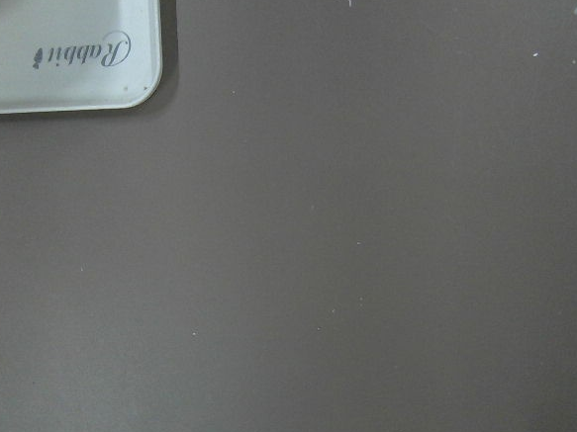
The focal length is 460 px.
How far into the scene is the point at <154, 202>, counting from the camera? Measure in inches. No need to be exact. 15 inches
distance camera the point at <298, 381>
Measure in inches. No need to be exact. 15 inches
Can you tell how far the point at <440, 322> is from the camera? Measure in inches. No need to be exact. 15 inches
